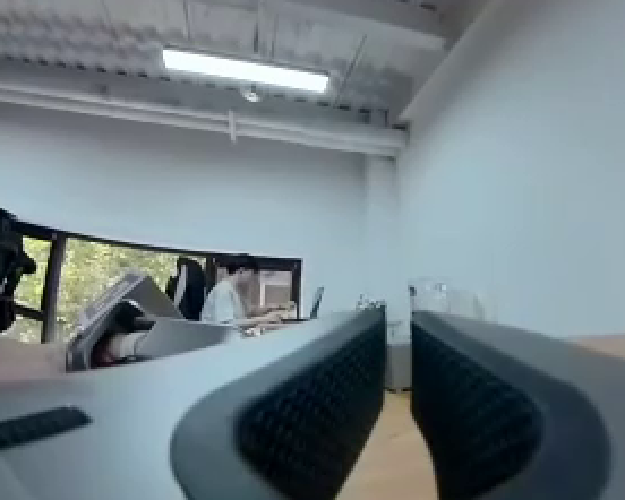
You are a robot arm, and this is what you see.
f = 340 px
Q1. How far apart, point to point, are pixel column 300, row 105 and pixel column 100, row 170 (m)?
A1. 2.253 m

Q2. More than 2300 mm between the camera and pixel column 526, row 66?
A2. Nope

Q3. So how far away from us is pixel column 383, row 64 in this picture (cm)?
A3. 271.7 cm

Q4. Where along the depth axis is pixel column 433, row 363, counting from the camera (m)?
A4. 0.100 m

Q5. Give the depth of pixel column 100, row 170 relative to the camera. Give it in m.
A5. 3.501 m

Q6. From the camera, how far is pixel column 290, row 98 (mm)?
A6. 3395 mm

